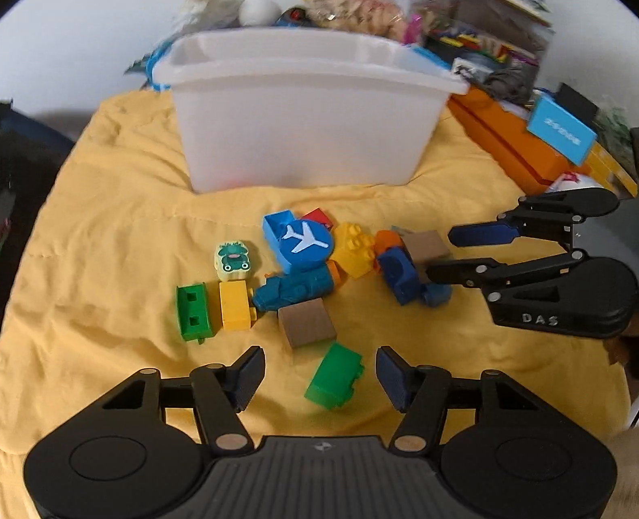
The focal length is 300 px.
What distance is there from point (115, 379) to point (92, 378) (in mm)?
19

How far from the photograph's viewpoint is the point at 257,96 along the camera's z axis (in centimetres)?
19.8

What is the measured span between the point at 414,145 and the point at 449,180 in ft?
0.283

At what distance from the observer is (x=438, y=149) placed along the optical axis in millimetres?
378

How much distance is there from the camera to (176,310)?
0.189 meters

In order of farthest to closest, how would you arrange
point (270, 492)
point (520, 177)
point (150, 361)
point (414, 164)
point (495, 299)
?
point (520, 177) → point (414, 164) → point (150, 361) → point (495, 299) → point (270, 492)

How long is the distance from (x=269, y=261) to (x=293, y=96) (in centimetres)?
12.9

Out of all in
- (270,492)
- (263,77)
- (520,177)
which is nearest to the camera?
(270,492)

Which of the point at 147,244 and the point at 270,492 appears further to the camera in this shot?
the point at 147,244

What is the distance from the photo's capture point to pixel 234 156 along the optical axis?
0.238m

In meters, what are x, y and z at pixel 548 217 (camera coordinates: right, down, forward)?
(0.150, -0.032, 0.155)

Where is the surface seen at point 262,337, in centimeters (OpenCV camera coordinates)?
(-3.7, 5.0, 18.6)

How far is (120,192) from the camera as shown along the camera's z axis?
25.1 cm

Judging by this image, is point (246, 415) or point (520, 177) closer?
point (246, 415)

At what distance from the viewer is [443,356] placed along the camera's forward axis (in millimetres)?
191

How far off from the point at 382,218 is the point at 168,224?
0.188 metres

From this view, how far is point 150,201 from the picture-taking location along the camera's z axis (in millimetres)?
245

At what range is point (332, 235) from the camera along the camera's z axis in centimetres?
22.9

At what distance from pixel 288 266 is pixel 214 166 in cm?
11.5

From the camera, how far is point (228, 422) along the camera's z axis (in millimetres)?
64

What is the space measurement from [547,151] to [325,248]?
1.173 feet

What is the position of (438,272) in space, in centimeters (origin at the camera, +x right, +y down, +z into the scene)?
(7.8, 0.8, 18.7)

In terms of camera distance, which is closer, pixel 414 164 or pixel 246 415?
pixel 246 415
